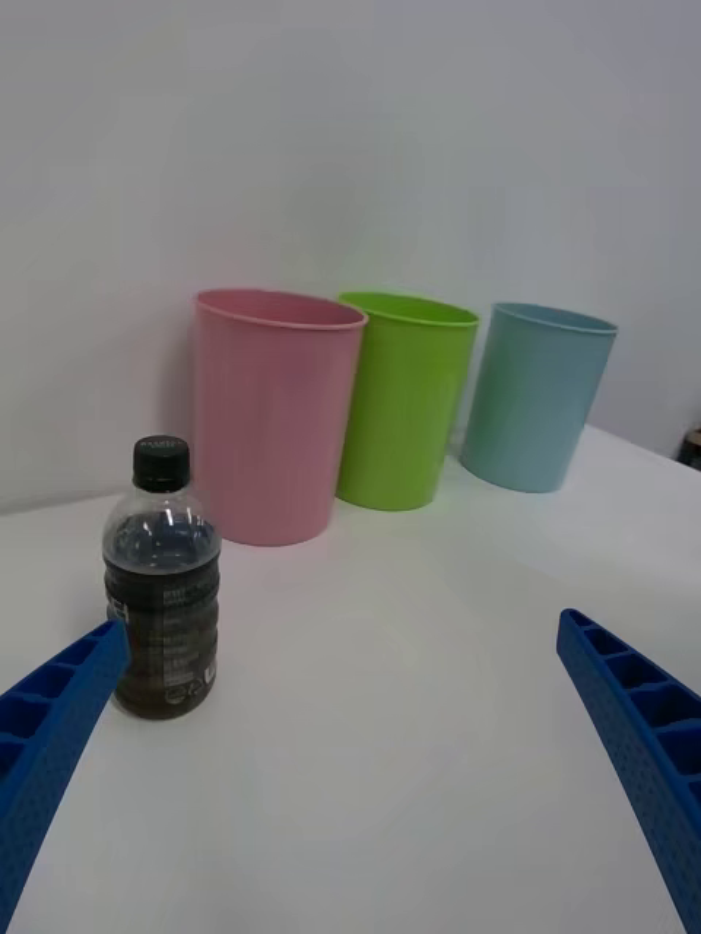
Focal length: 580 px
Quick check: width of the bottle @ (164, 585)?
The bottle @ (164, 585) measures 2.6 in across.
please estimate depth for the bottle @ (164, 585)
The bottle @ (164, 585) has a depth from the camera of 12.7 in.
